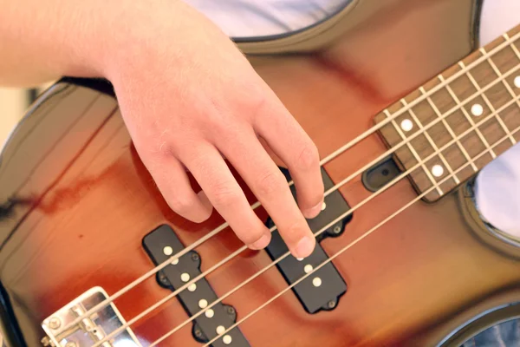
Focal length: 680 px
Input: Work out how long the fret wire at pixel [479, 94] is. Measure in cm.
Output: 6.1 centimeters
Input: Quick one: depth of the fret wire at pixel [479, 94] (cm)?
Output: 41.5 centimeters
